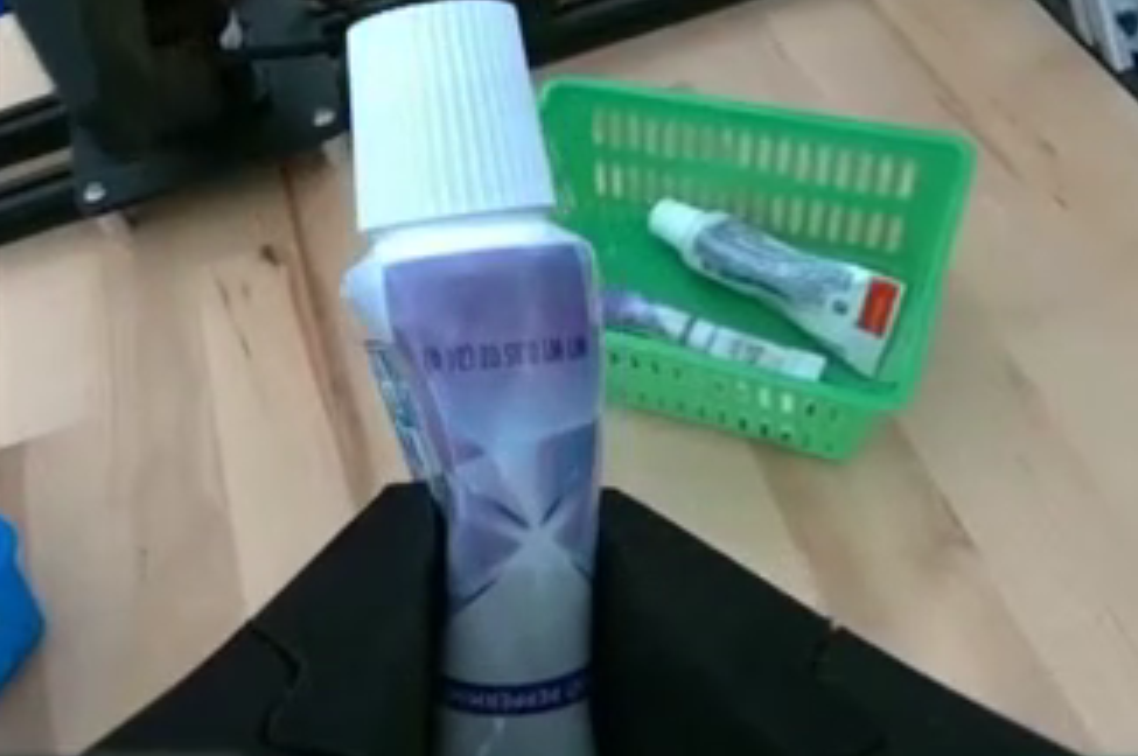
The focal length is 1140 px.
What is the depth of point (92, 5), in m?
0.122
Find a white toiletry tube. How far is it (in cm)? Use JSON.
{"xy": [642, 316], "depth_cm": 39.1}
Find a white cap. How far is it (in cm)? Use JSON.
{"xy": [446, 131], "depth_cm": 9.0}
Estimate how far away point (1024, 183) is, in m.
0.427
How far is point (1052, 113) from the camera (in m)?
0.444
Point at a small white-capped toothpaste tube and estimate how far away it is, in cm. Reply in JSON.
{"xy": [470, 288], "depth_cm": 8.8}
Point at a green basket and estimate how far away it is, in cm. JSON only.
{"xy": [852, 187], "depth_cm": 40.1}
